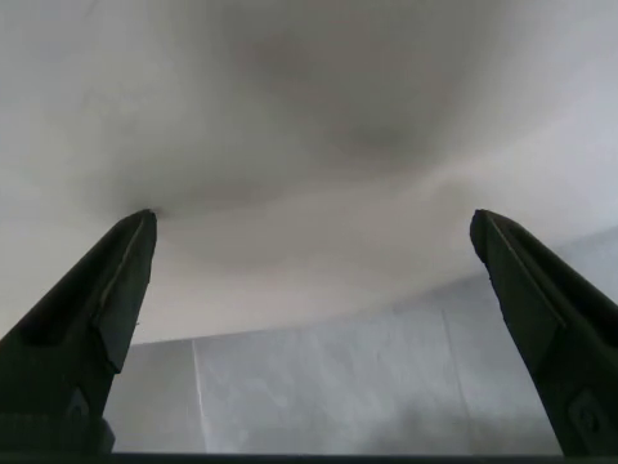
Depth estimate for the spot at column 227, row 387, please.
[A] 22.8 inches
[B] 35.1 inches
B

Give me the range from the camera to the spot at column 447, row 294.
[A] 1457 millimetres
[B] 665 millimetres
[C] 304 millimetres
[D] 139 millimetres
B

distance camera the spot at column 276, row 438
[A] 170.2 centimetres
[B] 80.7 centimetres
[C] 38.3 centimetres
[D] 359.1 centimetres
B

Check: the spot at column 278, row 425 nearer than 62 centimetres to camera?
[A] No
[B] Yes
A

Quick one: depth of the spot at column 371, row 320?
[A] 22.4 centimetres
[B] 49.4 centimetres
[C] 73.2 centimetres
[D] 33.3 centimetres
C

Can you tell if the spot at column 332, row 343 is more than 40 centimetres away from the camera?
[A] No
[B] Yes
B

